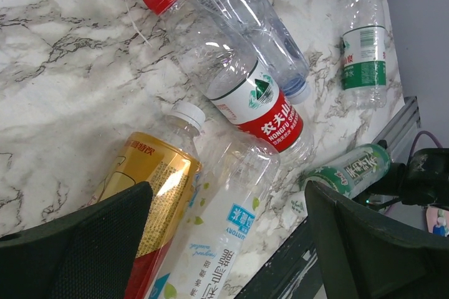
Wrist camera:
To measure how far the gold-and-red-labelled bottle at (158, 160) is from the gripper, holding the tape's zero end at the gold-and-red-labelled bottle at (158, 160), which way would the tape run as seen from the camera, left or right?
right
From the camera's view, which side of the gripper, left or right, is the same side the gold-and-red-labelled bottle at (158, 160) is on?
left
